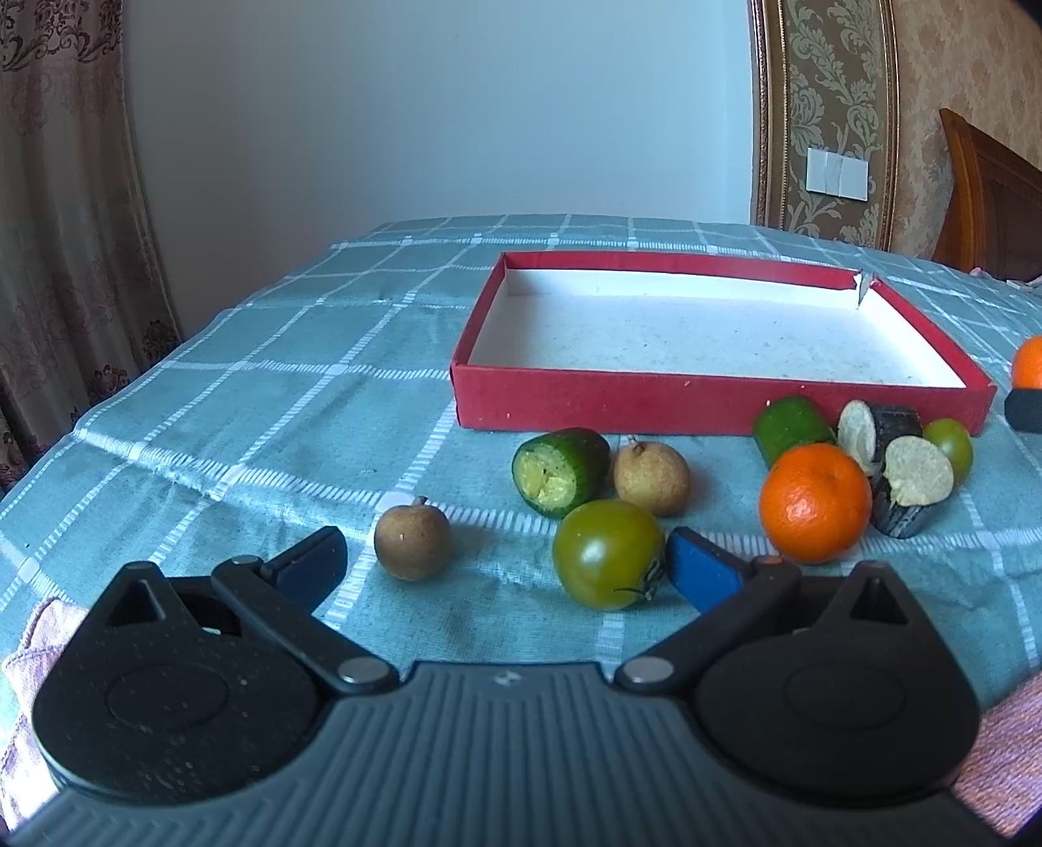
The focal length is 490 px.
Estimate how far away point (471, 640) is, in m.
0.137
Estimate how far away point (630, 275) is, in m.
0.353
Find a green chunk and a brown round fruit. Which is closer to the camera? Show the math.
Green chunk: pixel (559, 468), depth ~ 17.1 cm
Brown round fruit: pixel (410, 536), depth ~ 14.8 cm
Depths: 14.8 < 17.1
Closer: brown round fruit
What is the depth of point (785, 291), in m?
0.339
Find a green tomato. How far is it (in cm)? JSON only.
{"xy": [609, 542], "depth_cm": 13.2}
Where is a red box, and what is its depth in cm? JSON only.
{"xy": [605, 342], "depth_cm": 29.3}
